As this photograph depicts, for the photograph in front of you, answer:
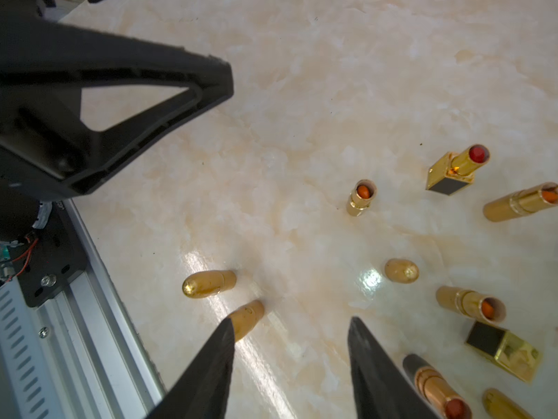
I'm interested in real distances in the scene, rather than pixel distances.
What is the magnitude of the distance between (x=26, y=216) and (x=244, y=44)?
0.313m

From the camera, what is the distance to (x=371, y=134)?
249 mm

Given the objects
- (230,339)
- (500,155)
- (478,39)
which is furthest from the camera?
(478,39)

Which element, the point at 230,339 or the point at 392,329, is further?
the point at 392,329

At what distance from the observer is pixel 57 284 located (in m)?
0.268

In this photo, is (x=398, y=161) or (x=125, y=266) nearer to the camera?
(x=398, y=161)

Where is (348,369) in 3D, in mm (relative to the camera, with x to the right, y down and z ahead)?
(61, 129, 206)

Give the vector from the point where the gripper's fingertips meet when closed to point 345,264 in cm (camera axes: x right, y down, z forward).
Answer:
(5.9, 0.1, 12.8)

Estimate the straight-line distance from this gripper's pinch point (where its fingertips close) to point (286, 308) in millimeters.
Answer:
135

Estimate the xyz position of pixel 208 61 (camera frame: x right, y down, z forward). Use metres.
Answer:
(-0.023, -0.045, 0.076)

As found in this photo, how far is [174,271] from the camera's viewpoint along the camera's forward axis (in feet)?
0.837

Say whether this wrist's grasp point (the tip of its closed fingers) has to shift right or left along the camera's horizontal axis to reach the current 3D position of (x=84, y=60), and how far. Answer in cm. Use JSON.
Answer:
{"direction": "left", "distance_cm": 5.6}

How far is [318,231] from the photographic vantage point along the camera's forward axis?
23.6cm

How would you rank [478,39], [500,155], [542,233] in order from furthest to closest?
[478,39]
[500,155]
[542,233]

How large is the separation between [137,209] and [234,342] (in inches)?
9.33

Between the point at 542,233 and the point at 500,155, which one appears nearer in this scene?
the point at 542,233

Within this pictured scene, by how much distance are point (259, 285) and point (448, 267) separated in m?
0.177

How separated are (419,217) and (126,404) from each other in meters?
0.325

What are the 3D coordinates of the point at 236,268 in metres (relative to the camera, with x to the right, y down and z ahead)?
(-0.043, 0.056, 0.244)

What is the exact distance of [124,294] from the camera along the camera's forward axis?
26.0 centimetres

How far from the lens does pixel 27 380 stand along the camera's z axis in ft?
0.843

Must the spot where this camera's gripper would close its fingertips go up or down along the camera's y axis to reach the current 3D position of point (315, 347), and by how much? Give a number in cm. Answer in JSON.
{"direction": "down", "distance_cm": 6.9}

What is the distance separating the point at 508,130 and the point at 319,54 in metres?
0.218

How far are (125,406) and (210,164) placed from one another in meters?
0.235

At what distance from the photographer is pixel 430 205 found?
222 millimetres

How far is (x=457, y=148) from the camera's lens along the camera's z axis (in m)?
0.229

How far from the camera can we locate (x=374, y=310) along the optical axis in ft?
0.695
